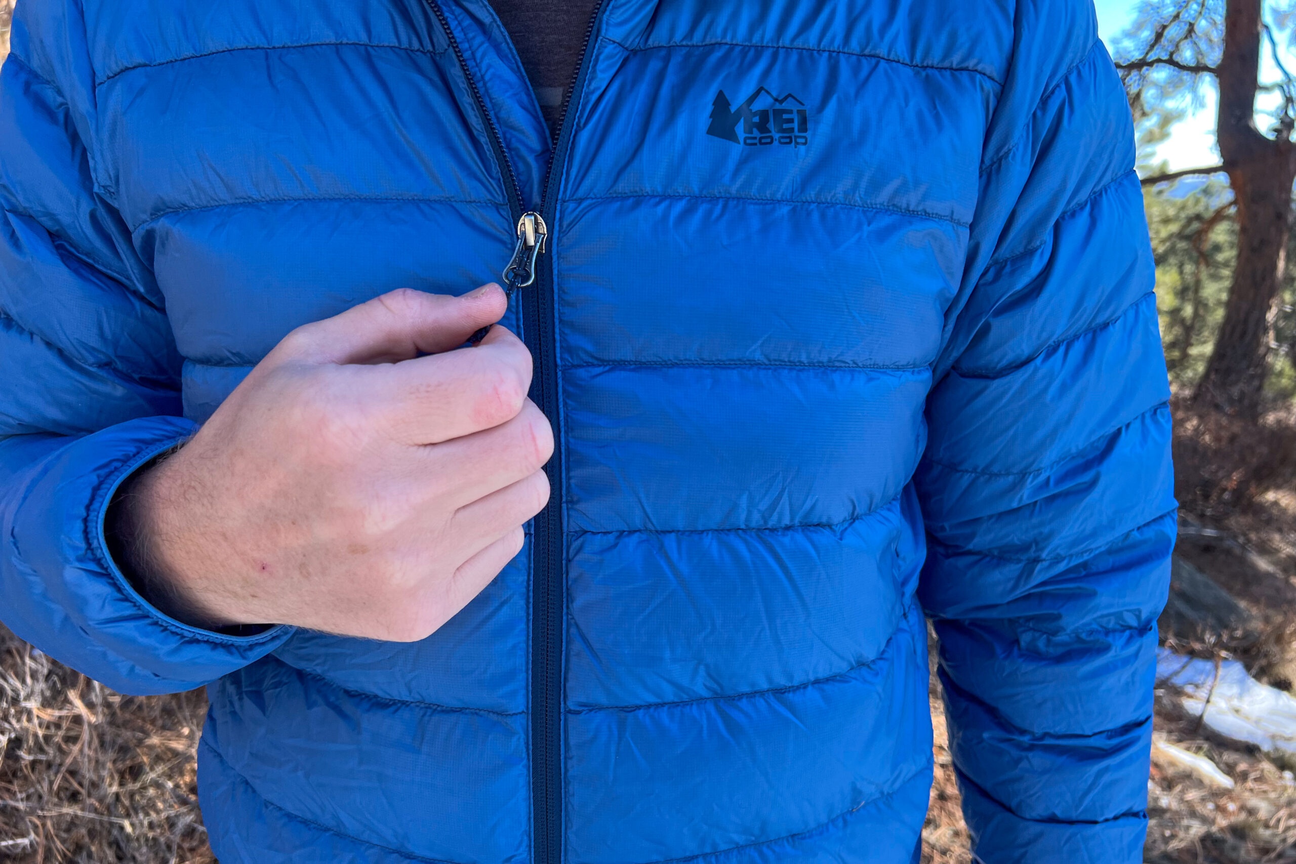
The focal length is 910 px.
**Question:** How much further from the lens than point (435,311) is point (734,364)? I need it in cm. Leave out the unit.
**Answer:** 5.0

**Question:** How much further from the lens than point (792,355) is point (1127,526)? I need it in cm. Leave out the unit.
**Answer:** 6.0

**Question:** How far is the zipper slider at (520,260) from me, looking through this camera? I need it in cm. Leave out the unit.
**Answer:** 32.4

